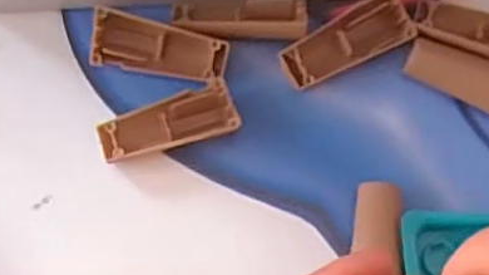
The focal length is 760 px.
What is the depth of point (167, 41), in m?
0.274
